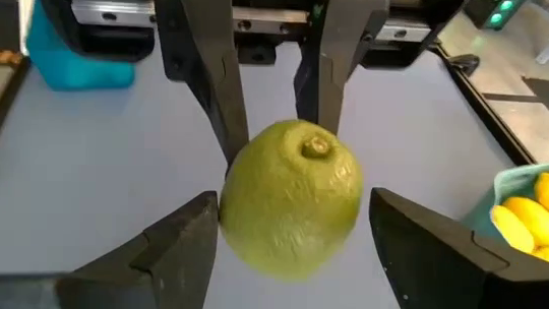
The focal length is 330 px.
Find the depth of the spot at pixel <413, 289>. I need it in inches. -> ~3.2 inches
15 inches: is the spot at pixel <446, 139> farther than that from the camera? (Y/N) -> Y
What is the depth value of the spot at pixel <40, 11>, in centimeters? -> ~42.6 centimeters
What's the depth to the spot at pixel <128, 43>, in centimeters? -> ~15.5 centimeters
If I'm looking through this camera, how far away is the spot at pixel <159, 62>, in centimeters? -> ~49.9 centimeters
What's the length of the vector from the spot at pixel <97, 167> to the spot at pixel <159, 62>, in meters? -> ~0.207 meters
